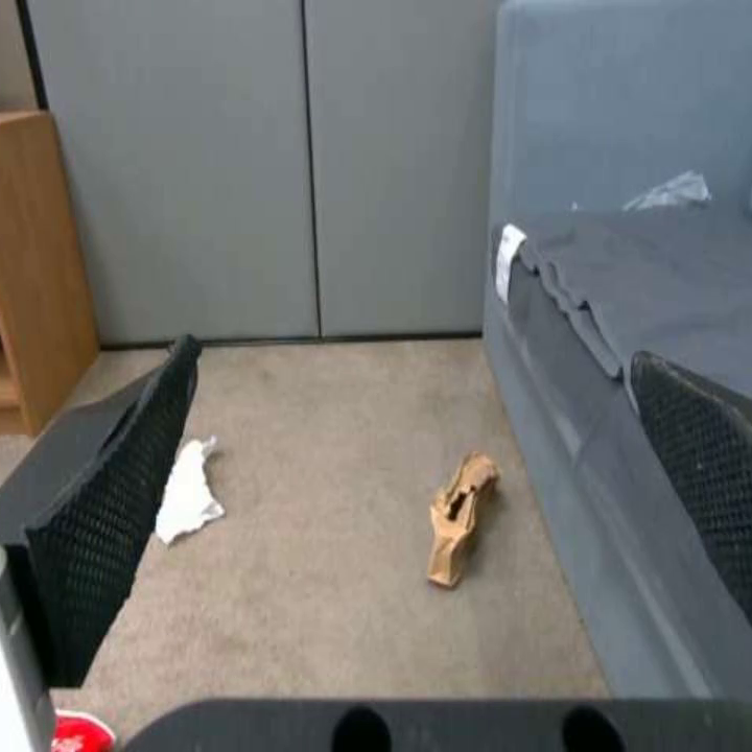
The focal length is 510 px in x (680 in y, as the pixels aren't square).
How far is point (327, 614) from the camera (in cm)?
65.3
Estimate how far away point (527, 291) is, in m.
0.676
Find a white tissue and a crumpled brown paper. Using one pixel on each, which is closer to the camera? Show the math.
White tissue: at (185, 494), depth ≈ 80.4 cm
Crumpled brown paper: at (457, 518), depth ≈ 69.6 cm
Compare the depths: 69.6 < 80.4
Closer to the camera: crumpled brown paper
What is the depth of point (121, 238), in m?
1.152
